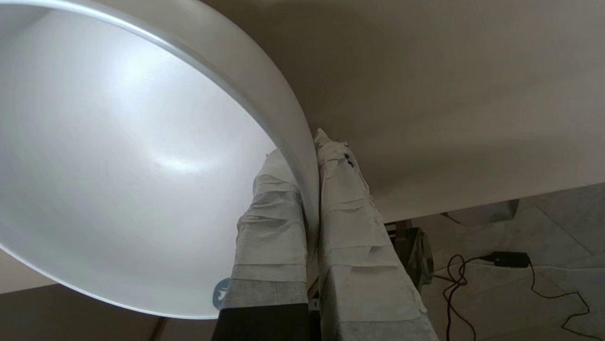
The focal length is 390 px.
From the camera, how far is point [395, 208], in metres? about 0.175 m
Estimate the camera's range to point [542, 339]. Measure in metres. about 1.812 m
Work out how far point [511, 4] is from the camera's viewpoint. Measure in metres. about 0.116 m
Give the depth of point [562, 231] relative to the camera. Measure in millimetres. about 1395 mm
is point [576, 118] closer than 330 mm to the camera yep
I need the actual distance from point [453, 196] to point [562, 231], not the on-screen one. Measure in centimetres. about 149.6 cm
